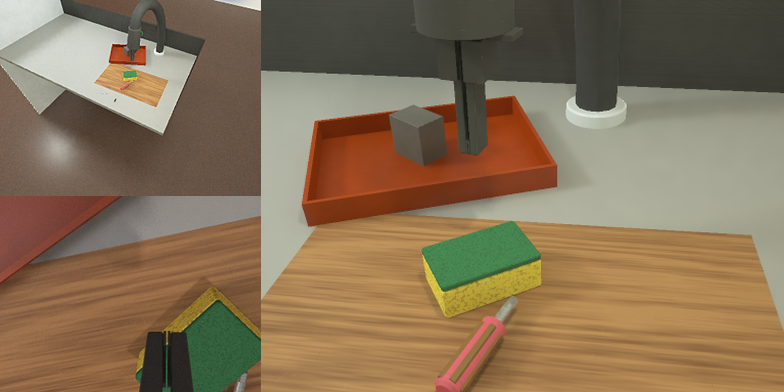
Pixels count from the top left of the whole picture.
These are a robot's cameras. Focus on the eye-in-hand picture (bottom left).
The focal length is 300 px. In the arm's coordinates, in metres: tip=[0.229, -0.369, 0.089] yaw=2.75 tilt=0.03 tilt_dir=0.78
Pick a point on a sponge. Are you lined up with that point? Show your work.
Sponge: pixel (214, 345)
Where the gripper would land: (168, 281)
Error right in the picture ≈ 0.037 m
Error up in the picture ≈ -0.040 m
Picture right, in the arm's axes = (cos(yaw), sin(yaw)) = (cos(2.75), sin(2.75)) = (-0.924, 0.382)
Picture up, in the arm's axes = (-sin(yaw), cos(yaw)) = (-0.382, -0.924)
Move = error right × picture right + error up × picture up = 0.037 × (-0.924, 0.382) + (-0.040) × (-0.382, -0.924) = (-0.019, 0.051) m
Goal = tip + move = (0.229, -0.369) + (-0.019, 0.051) = (0.210, -0.318) m
Distance to move = √((-0.019)² + 0.051²) = 0.054 m
Lined up (within 0.02 m)? 0.054 ≥ 0.02, so no
